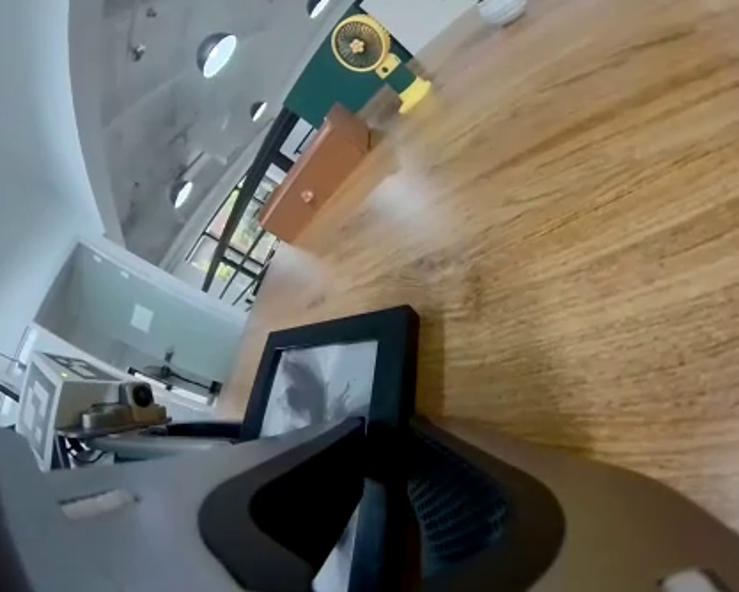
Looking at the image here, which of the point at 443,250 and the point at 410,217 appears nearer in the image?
the point at 443,250

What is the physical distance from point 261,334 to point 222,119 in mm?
5735

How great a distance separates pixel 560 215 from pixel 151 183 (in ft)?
17.26

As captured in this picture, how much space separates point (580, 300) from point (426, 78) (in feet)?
1.46

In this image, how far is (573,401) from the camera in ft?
0.21

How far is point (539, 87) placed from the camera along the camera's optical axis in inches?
5.25

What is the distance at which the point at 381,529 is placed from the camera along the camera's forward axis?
0.09 meters

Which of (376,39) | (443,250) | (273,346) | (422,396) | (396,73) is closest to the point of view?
(422,396)

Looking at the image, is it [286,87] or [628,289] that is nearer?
[628,289]

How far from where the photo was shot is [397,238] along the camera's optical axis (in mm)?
192

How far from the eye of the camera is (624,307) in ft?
0.20

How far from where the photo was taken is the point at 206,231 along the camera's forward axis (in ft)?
15.13

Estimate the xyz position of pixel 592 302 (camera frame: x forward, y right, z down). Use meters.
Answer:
(0.071, 0.073, 0.002)

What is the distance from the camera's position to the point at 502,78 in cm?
17.6

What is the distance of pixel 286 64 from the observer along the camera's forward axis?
4.25 meters

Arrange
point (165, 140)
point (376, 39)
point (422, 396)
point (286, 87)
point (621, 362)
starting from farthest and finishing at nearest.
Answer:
point (286, 87), point (165, 140), point (376, 39), point (422, 396), point (621, 362)

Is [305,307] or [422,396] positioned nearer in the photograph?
[422,396]

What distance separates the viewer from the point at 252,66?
3.73 metres

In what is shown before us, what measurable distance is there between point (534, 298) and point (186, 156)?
18.446ft

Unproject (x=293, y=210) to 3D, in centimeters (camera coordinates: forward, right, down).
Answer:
(45.4, -13.5, -15.0)

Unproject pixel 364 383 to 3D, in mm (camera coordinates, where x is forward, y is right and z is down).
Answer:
(132, -3, 44)

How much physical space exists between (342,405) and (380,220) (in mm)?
159

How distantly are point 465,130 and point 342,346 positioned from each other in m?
0.19
